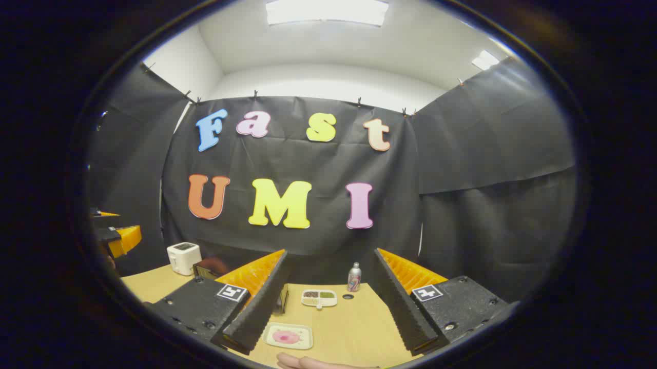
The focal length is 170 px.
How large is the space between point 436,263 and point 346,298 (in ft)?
1.756

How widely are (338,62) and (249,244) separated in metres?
2.284

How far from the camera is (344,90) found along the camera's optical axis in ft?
4.014

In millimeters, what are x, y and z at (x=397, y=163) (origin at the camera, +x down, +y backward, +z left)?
(-178, -1005, -437)

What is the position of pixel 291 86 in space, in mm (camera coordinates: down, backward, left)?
(-1033, -1189, 350)

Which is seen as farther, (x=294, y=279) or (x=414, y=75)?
(x=414, y=75)

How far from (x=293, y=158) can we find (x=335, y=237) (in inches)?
22.11

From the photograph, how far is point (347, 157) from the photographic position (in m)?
0.965

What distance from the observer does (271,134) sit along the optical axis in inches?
36.59

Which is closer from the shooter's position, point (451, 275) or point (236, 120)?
point (451, 275)

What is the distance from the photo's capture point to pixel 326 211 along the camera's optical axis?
2.959 ft

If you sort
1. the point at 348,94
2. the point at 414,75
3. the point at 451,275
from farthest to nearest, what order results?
the point at 414,75 > the point at 348,94 > the point at 451,275

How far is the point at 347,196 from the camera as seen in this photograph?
3.061ft

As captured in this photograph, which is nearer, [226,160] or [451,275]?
[451,275]

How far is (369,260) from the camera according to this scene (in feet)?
2.886

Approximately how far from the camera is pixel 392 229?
0.919 m

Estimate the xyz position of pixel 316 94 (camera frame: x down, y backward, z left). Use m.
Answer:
(-0.808, -1.073, 0.106)

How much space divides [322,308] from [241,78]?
7.452 ft

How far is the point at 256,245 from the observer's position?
80.4 centimetres

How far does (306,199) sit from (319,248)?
1.043ft

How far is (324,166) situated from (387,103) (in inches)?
32.84

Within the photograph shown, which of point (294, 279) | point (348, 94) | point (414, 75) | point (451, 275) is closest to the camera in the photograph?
point (451, 275)

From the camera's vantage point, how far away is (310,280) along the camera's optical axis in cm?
82.5
